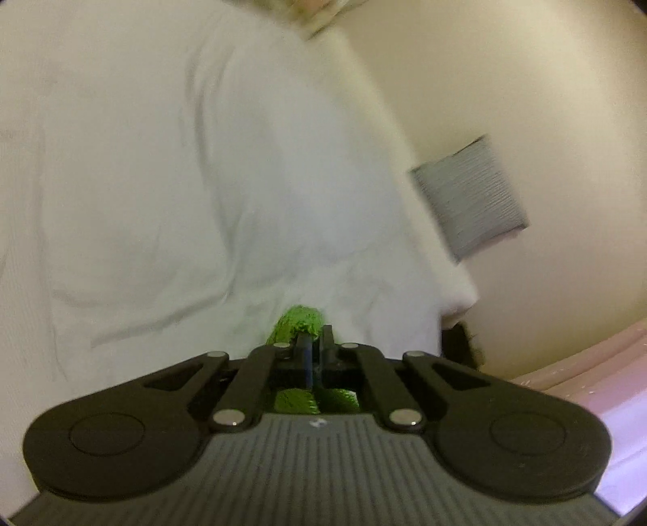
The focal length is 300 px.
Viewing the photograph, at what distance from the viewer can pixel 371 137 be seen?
1087 mm

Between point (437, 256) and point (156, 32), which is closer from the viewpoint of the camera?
point (156, 32)

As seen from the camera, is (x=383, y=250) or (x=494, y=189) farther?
(x=494, y=189)

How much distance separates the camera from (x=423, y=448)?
4.9cm

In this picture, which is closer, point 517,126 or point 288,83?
point 288,83

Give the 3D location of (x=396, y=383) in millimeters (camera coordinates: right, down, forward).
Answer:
(22, 35, 78)

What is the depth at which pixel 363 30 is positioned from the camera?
1285 mm

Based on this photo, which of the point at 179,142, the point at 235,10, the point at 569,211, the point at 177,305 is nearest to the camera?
the point at 177,305

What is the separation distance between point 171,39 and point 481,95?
4.400 feet

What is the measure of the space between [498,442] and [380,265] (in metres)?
0.826

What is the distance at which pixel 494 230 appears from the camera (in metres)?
1.165

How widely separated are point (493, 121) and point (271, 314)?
4.458 feet

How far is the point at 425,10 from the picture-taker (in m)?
1.140

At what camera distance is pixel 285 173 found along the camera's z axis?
1.955 ft

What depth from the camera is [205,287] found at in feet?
1.318

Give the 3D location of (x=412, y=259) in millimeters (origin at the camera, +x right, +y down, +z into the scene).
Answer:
(347, -1, 1083)

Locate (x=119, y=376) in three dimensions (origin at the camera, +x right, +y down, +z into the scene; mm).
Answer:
(-214, 125, 254)

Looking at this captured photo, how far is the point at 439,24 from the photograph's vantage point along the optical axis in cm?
113.5

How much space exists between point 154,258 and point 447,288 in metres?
1.180

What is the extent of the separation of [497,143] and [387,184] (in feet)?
2.222

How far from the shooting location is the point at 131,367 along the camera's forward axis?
0.884 ft

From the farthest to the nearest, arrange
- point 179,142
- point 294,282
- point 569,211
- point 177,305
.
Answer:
point 569,211, point 294,282, point 179,142, point 177,305

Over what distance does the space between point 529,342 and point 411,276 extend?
0.859 metres
